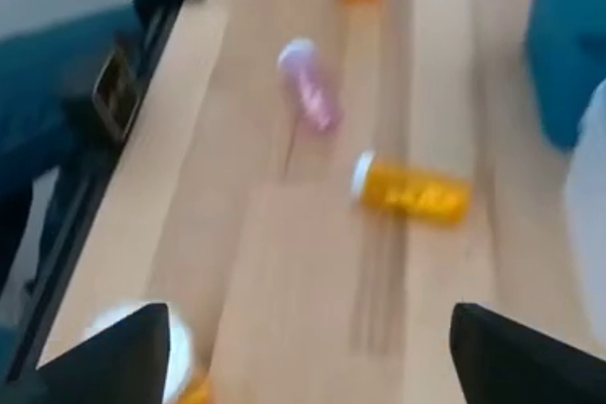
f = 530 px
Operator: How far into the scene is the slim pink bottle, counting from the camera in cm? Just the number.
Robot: 34.4
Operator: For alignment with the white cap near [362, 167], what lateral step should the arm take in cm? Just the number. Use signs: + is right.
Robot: +4.6
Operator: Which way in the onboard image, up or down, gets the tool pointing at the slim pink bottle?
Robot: up
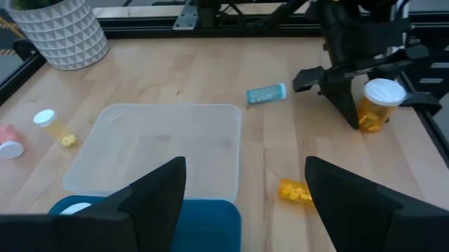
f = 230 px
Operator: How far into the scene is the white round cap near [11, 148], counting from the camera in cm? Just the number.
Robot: 33.2
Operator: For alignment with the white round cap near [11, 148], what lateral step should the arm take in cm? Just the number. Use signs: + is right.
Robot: -32.8
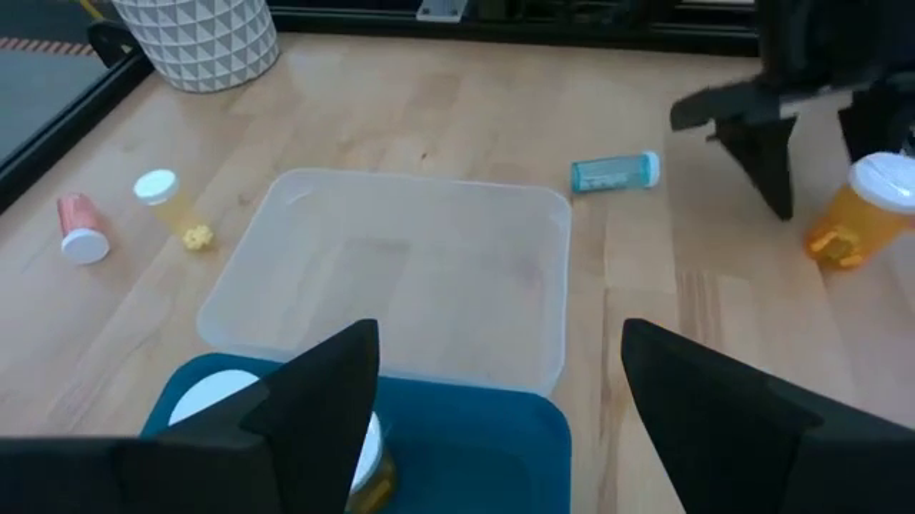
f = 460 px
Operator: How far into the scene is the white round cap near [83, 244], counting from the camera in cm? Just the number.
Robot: 33.3
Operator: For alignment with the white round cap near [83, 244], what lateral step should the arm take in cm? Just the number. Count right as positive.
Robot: -28.6
